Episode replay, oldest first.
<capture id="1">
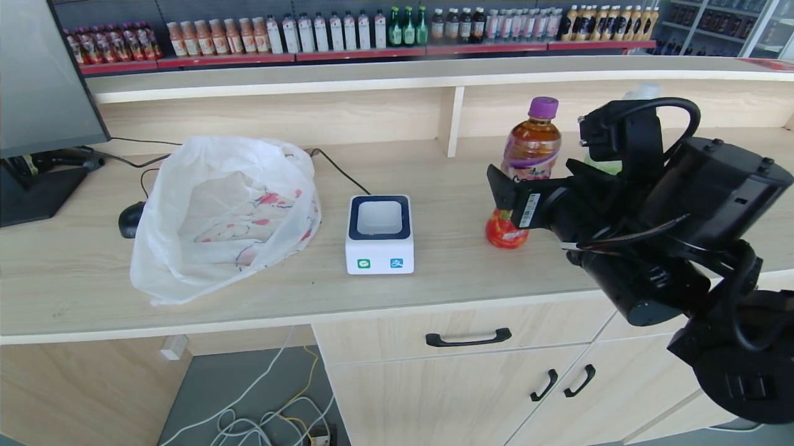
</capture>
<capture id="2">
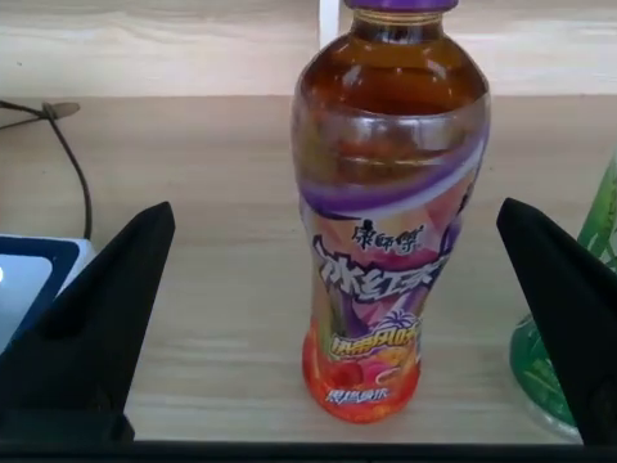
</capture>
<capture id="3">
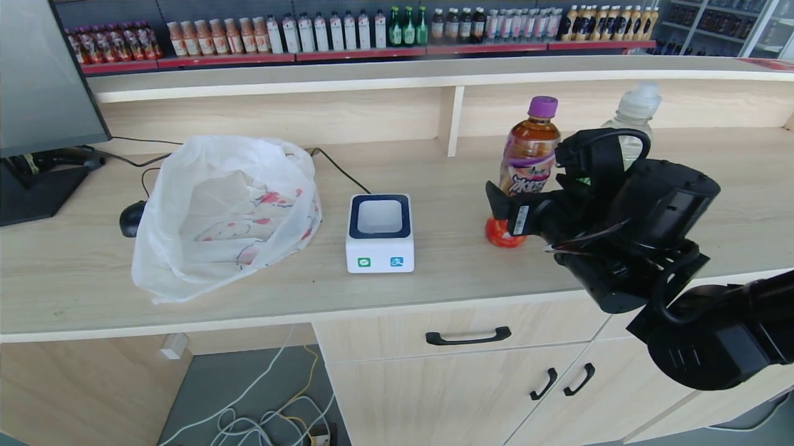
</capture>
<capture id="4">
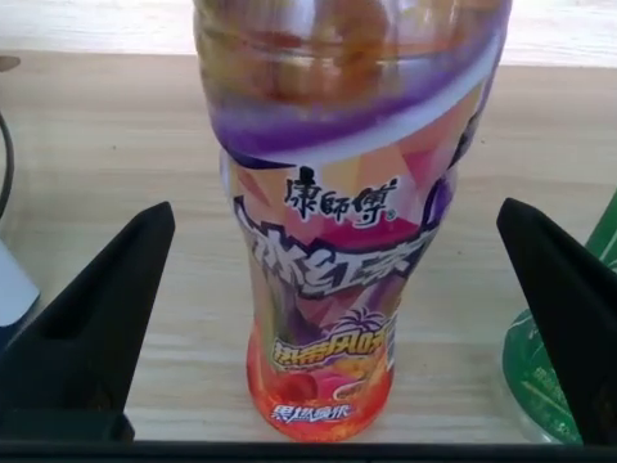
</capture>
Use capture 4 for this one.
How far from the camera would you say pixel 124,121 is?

It's 0.38 m away.

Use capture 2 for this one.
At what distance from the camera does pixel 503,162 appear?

Its depth is about 0.43 m.

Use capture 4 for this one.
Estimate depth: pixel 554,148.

Roughly 0.37 m from the viewpoint.

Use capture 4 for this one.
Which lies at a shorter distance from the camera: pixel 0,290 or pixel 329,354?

pixel 329,354

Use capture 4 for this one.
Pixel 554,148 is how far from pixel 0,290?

Around 0.41 m.

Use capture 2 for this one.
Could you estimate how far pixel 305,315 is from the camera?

About 0.29 m.

